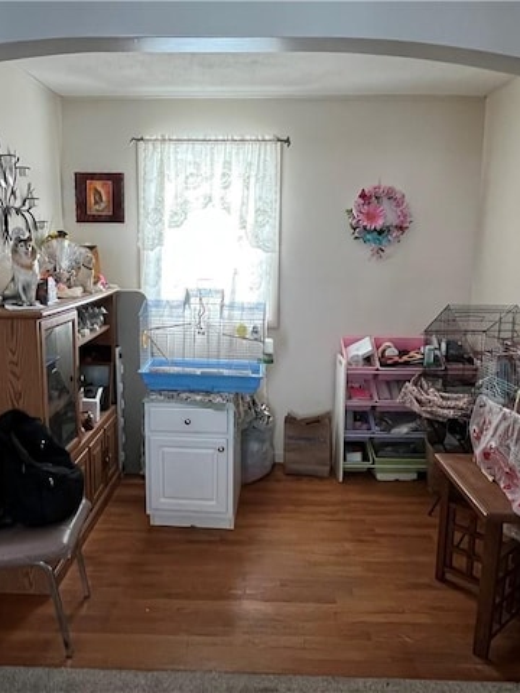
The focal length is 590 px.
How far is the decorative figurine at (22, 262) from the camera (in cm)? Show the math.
Opposite edges: (24, 230), (24, 305)
Actual span ≈ 34.0 cm
Span in pixels = 305 - 230 = 75 px
Depth = focal length × actual span / span in pixels = 590 × 34.0 / 75 = 267.5 cm
